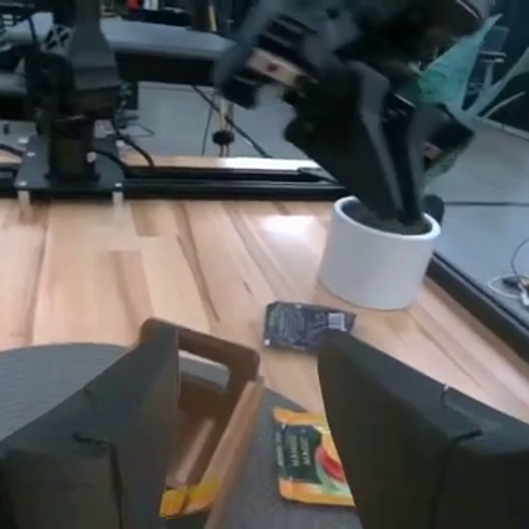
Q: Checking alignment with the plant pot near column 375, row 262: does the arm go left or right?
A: right
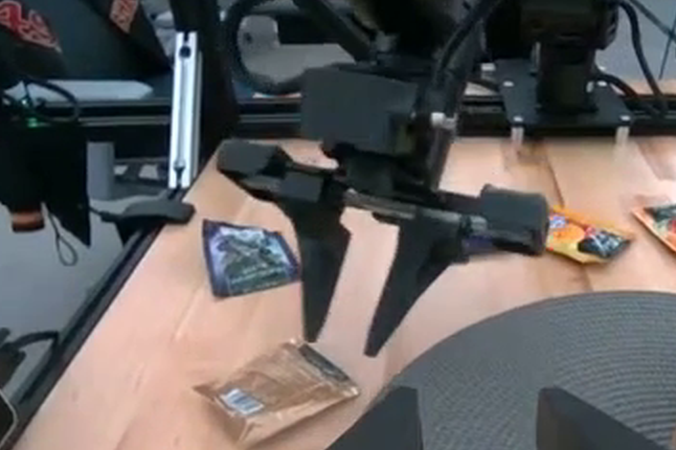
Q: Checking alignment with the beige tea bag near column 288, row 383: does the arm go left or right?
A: left
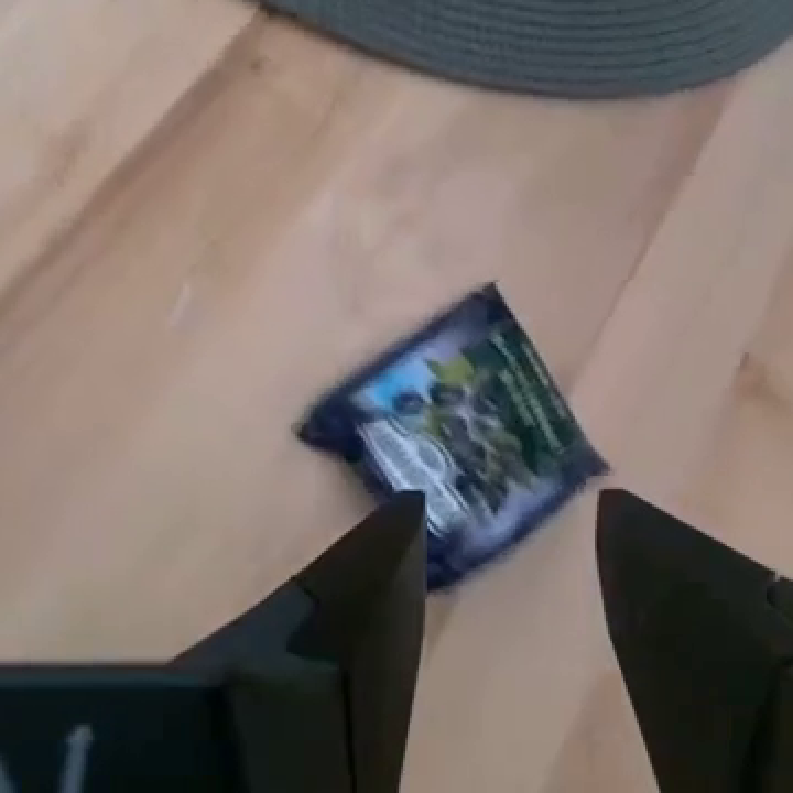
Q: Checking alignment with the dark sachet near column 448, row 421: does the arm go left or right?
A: left
